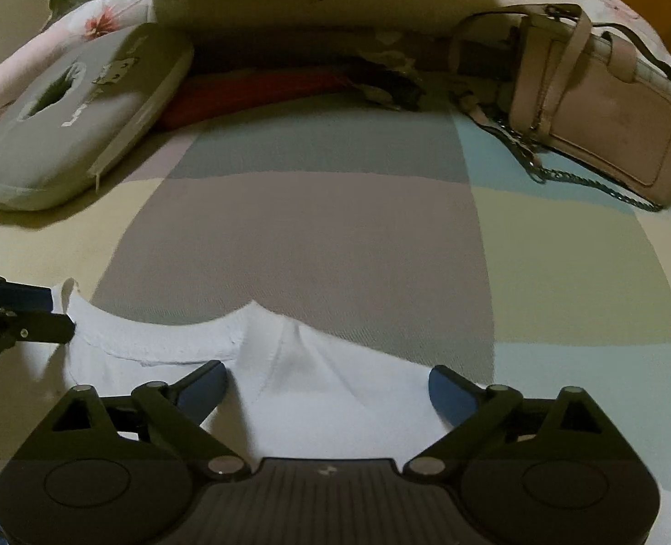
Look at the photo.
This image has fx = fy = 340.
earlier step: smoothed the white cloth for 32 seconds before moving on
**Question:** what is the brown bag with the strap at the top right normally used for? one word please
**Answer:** carrying

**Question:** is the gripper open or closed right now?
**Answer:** the gripper is open.

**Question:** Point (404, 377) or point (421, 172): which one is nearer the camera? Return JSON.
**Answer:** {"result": "point (404, 377)"}

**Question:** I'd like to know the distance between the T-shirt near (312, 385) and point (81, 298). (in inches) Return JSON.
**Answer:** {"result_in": 6.3}

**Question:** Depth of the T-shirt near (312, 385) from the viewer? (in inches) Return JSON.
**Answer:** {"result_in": 5.5}

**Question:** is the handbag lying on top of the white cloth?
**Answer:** no, it's on the bedspread

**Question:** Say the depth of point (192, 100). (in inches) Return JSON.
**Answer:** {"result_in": 12.4}

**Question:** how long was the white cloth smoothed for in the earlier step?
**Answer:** 32 seconds

